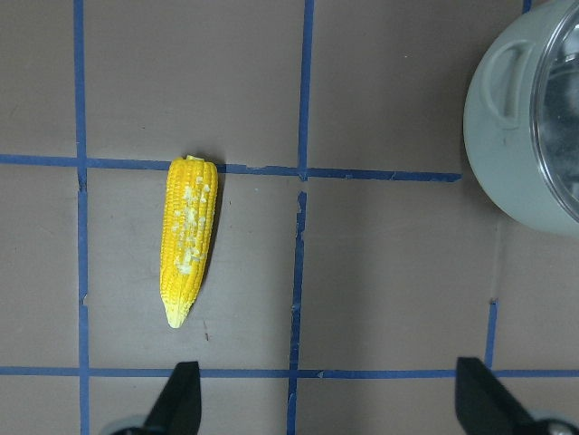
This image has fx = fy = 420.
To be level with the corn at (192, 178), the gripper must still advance 27.0 centimeters.
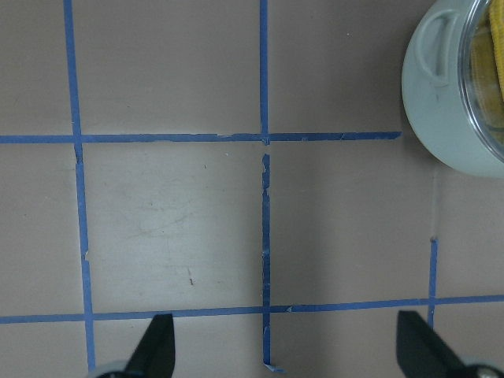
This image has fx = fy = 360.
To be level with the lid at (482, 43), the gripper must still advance 29.1 centimeters.
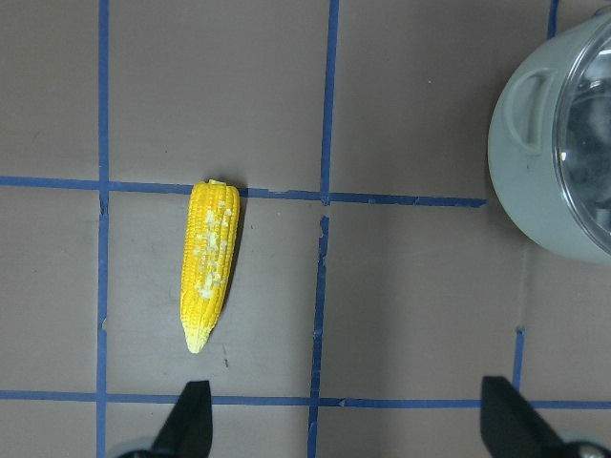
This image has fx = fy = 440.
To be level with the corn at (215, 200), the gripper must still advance 29.1 centimeters.
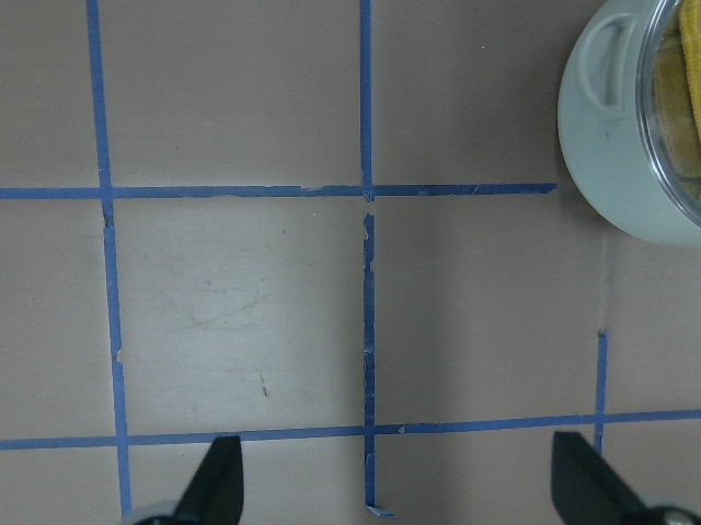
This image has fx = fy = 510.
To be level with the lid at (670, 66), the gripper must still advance 29.1 centimeters.
